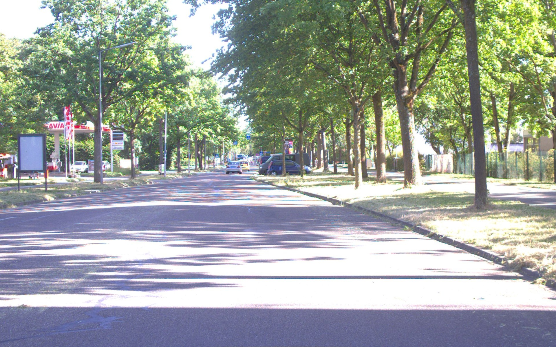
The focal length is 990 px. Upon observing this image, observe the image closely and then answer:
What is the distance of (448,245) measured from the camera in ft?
56.7

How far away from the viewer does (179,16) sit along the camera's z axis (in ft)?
207

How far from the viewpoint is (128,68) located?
62.8 m

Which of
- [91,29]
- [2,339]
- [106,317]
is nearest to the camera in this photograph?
[2,339]

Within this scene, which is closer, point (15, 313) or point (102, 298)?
point (15, 313)

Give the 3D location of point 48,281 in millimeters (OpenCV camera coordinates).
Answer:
(-2774, 1355, 12105)

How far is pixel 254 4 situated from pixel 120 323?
29.9 meters

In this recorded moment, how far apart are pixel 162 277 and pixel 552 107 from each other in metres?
42.8

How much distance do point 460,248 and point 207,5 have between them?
19.9 metres

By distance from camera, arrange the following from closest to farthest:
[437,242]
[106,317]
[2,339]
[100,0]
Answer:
[2,339] < [106,317] < [437,242] < [100,0]

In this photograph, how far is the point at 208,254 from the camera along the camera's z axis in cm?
1570

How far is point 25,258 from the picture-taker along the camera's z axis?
15.1 metres

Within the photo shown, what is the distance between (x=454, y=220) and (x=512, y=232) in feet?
11.6

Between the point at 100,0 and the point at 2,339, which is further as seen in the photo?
the point at 100,0

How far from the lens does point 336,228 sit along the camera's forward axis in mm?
21300

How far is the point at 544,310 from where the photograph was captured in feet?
32.3

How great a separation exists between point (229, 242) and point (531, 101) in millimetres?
38589

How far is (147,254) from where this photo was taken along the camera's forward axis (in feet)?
51.4

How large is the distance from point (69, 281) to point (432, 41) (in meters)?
25.1

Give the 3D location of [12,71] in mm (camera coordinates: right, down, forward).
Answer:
(-18950, -7027, 71425)

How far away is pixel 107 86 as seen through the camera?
6305 centimetres

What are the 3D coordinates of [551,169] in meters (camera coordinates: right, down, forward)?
(13.14, -0.05, 47.30)
